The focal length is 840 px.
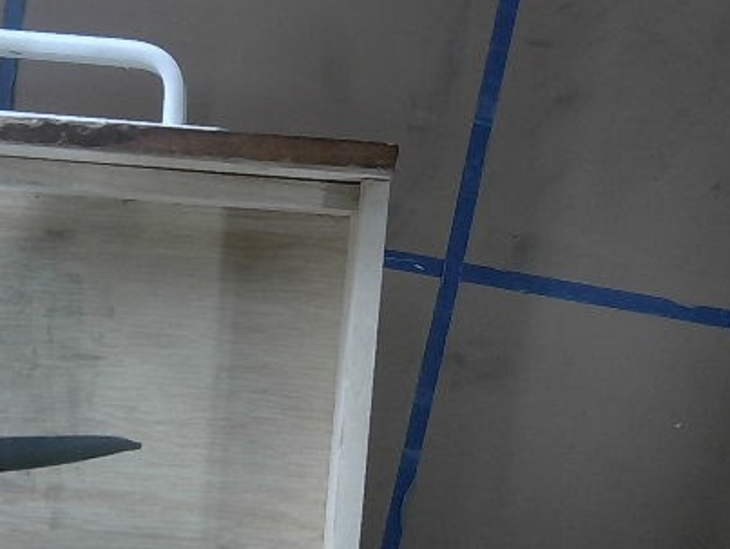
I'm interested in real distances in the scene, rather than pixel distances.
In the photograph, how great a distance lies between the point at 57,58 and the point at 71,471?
0.526ft

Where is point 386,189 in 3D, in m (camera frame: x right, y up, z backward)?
(0.007, 0.029, -0.290)

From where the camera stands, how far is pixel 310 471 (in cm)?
33.8

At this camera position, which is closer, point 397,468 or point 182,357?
point 182,357

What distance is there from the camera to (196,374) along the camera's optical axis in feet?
1.090

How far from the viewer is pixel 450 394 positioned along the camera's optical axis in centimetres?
45.2

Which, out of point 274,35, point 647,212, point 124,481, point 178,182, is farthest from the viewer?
point 647,212

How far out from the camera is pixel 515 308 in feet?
1.464

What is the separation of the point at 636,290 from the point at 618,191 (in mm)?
53

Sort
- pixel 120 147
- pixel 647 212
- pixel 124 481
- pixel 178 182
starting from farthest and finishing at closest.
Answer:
pixel 647 212 > pixel 124 481 > pixel 178 182 > pixel 120 147

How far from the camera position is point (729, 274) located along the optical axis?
45.0 centimetres

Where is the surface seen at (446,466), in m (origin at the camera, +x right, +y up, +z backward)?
(0.044, -0.104, -0.459)

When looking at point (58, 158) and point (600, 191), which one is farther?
point (600, 191)

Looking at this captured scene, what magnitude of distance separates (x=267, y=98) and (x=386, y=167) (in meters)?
0.165

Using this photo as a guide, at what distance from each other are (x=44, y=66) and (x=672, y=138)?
316 millimetres

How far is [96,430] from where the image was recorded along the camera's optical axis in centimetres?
32.8

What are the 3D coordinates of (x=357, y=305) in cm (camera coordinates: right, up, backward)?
(-0.3, -1.1, -29.3)

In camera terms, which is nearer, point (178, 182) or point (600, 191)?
point (178, 182)

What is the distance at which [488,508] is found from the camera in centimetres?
46.4

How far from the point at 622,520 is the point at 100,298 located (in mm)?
310

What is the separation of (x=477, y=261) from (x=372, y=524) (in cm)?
15.5

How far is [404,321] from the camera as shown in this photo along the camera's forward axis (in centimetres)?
44.4

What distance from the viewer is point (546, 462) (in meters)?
0.462
